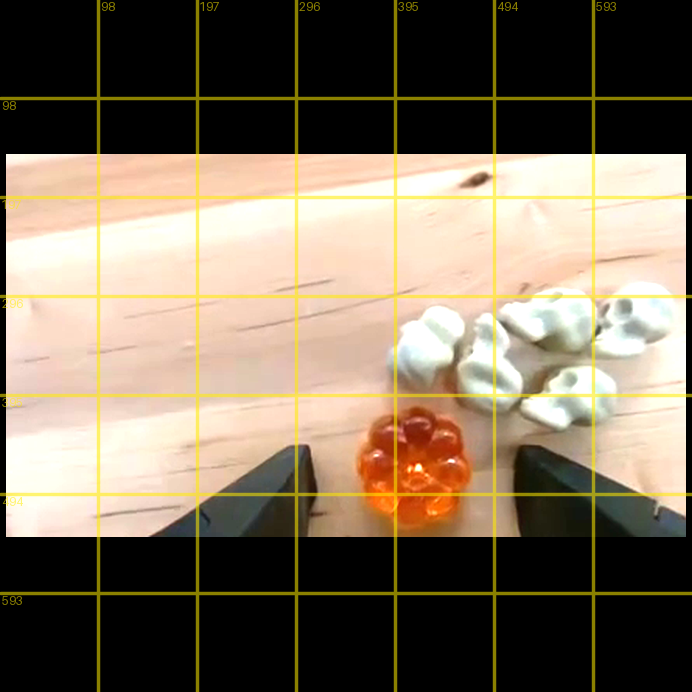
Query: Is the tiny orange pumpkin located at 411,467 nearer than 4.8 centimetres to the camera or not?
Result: Nope
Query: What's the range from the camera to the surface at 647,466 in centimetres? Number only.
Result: 9.9
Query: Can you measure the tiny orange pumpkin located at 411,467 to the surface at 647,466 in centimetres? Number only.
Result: 4.9
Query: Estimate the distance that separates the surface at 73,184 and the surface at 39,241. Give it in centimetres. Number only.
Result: 1.5
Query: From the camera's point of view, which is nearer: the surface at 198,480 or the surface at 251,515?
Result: surface at 251,515
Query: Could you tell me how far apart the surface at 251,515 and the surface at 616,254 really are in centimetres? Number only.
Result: 8.8
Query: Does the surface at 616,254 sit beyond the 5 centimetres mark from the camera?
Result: Yep
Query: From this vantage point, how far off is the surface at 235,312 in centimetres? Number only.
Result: 11.0
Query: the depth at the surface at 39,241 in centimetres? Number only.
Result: 11.6
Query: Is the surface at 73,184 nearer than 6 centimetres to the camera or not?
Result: Nope
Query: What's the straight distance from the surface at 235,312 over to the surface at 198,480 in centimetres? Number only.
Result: 3.7
